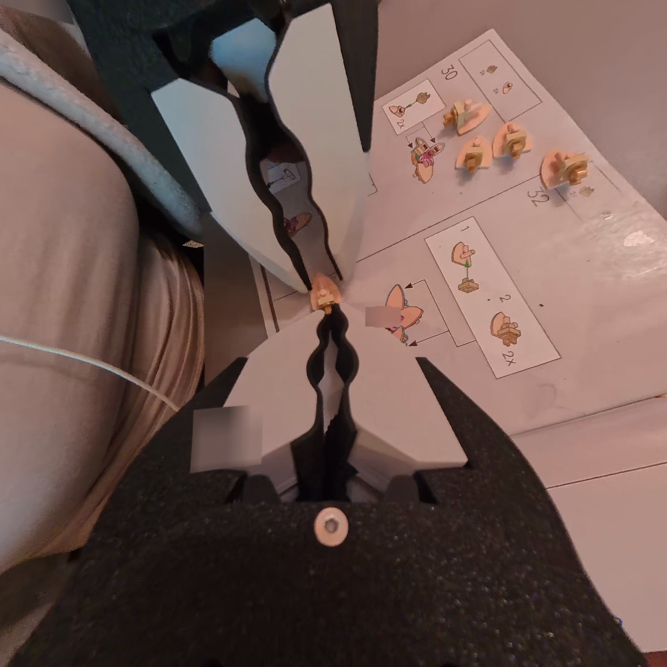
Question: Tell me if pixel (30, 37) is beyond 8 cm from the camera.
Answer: Yes

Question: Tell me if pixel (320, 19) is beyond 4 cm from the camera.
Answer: Yes

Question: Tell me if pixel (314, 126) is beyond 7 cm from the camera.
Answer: Yes

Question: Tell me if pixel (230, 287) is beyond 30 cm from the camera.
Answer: No

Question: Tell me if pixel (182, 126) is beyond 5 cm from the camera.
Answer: Yes

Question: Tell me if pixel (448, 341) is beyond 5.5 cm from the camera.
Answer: Yes

